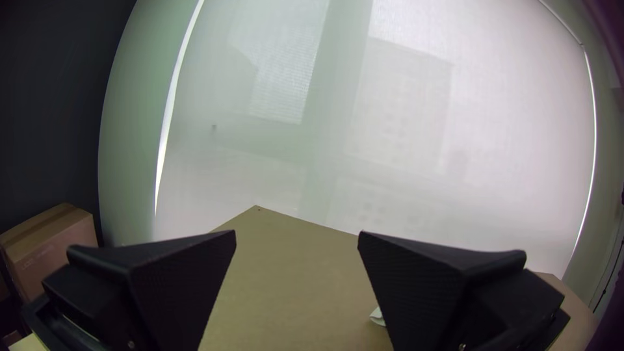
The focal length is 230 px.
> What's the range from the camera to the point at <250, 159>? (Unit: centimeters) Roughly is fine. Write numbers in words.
sixty-two centimetres
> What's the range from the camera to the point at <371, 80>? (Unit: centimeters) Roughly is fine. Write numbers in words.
fifty-two centimetres
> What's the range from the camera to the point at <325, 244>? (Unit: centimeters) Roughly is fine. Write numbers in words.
forty-seven centimetres
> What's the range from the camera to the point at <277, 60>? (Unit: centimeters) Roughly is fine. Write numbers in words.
fifty-seven centimetres
